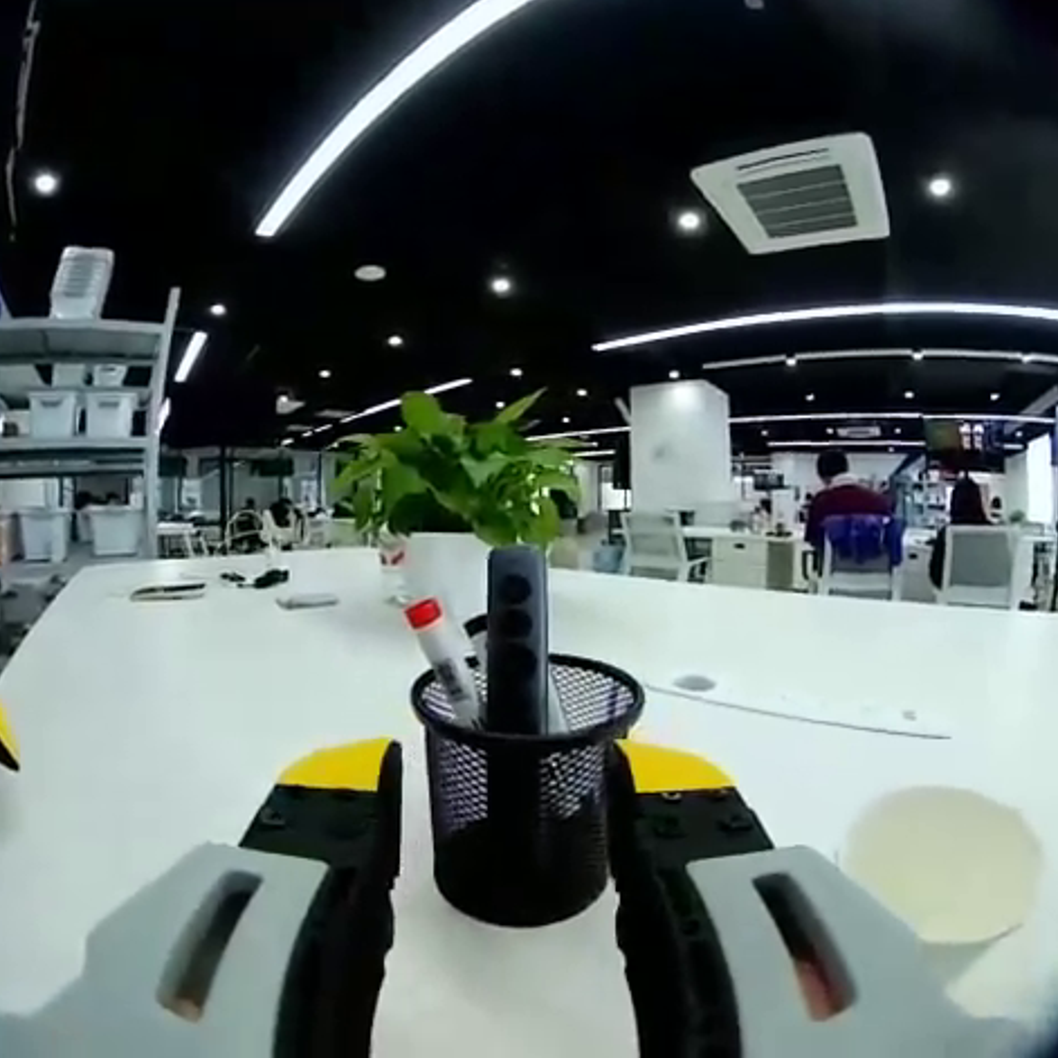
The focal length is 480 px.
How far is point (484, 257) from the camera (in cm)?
309.3
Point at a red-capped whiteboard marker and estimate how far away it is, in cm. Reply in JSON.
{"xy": [445, 654], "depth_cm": 18.7}
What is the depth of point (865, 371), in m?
4.073
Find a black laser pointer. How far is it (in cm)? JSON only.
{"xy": [517, 636], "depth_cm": 18.8}
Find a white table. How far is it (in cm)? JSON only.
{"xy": [138, 749], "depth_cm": 24.3}
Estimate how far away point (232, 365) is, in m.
4.655
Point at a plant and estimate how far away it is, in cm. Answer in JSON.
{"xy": [452, 490], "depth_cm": 62.7}
